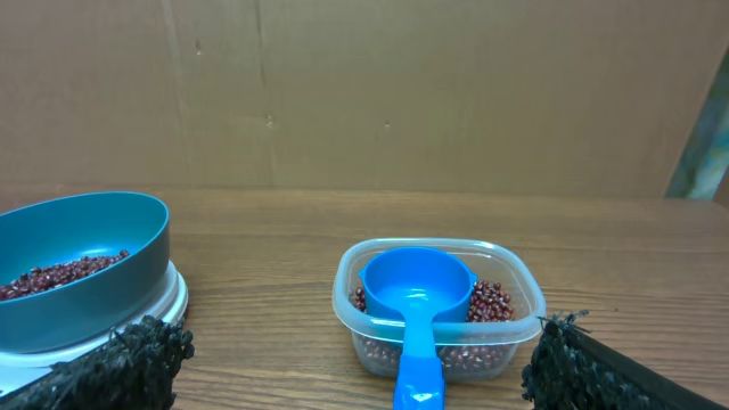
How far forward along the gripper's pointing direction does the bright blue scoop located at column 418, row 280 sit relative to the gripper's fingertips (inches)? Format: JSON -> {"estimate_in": 8.2}
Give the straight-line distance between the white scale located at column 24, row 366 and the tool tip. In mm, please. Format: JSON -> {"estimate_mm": 319}
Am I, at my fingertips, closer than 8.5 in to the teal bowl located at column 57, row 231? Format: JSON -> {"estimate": false}
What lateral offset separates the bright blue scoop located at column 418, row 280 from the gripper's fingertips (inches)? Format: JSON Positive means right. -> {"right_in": 2.0}
